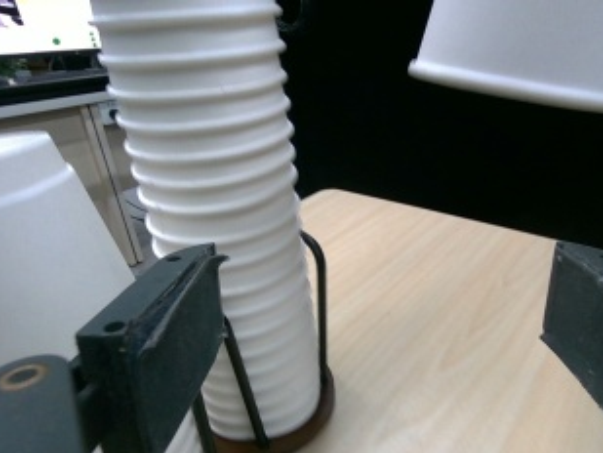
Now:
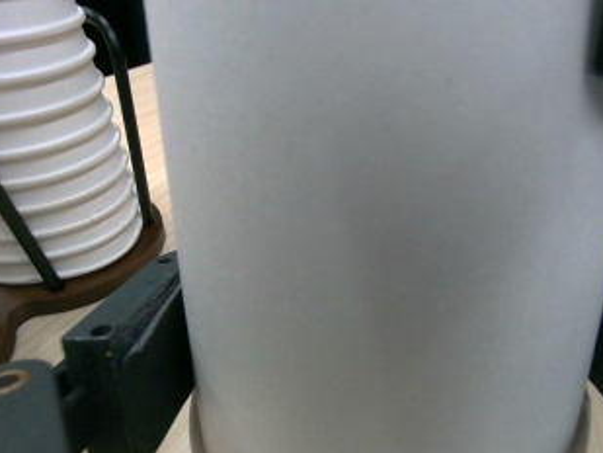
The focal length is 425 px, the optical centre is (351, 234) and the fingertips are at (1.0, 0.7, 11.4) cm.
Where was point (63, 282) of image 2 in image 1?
[269, 441]
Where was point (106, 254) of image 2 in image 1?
[298, 417]
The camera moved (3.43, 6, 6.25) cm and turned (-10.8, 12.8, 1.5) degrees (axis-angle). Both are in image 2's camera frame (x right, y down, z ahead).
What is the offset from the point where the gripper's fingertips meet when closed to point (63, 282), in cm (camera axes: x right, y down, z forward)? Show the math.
Same point in image 1: (269, 441)
Lens distortion: small
Corrected for the turn = (269, 441) rotated by (10.8, -12.8, -1.5) degrees = (179, 362)
Shift in x = 179 - 63 = 116 px
Pixels from centre = 179 - 351 = -172 px
Depth = (focal length × move right - pixels from centre × move ahead) / shift = (425 × 3.43 - (-172) × 6.25) / 116 = (1457.75 - (-1075)) / 116 = 2532.75 / 116 = 21.8 cm
Right of the camera ≈ -14.9 cm
Down from the camera ≈ 2.5 cm
Offset = (right, down, depth) - fingertips = (-14.9, 2.5, 21.8) - (1.0, 0.7, 11.4) = (-15.9, 1.8, 10.4) cm
Is that point where the fingertips would close? no
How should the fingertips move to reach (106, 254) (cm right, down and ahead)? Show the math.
Same point in image 1: (298, 417)
Lens distortion: small
Corrected for the turn = (298, 417) rotated by (10.8, -12.8, -1.5) degrees = (207, 337)
Shift in x = 207 - 106 = 101 px
Pixels from centre = 207 - 351 = -144 px
Depth = (focal length × move right - pixels from centre × move ahead) / shift = (425 × 3.43 - (-144) × 6.25) / 101 = (1457.75 - (-900)) / 101 = 2357.75 / 101 = 23.3 cm
Right of the camera = (x - centre x) × depth / focal length = (106 - 351) × 23.3 / 425 = -13.4 cm
Down from the camera = (y - centre y) × depth / focal length = (254 - 234) × 23.3 / 425 = 1.1 cm
Offset = (right, down, depth) - fingertips = (-13.4, 1.1, 23.3) - (1.0, 0.7, 11.4) = (-14.4, 0.4, 11.9) cm
Is that point where the fingertips would close? no
